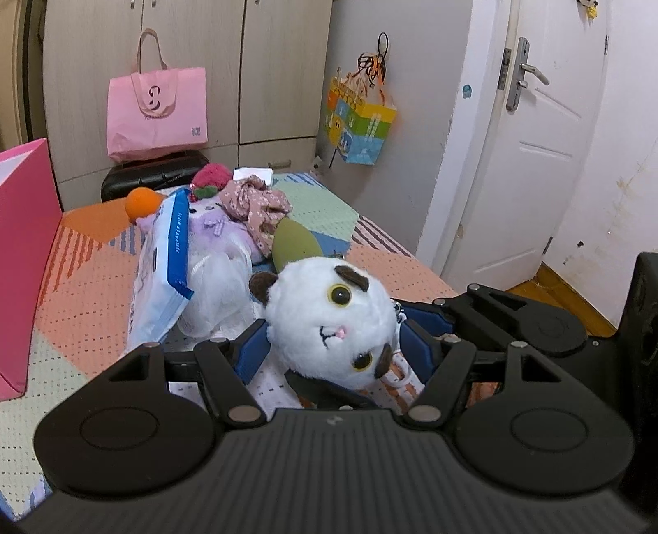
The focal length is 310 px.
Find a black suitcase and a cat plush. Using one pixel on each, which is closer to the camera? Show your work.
Black suitcase: at (174, 169), depth ≈ 78.7 cm
Cat plush: at (330, 316), depth ≈ 13.4 cm
Comparison: 13.4 < 78.7
Closer to the camera: cat plush
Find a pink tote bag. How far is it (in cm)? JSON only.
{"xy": [156, 112], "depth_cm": 72.8}
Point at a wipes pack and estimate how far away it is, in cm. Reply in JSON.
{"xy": [161, 291], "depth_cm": 14.1}
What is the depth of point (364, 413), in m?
0.058
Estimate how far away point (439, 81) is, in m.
0.661
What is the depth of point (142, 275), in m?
0.195
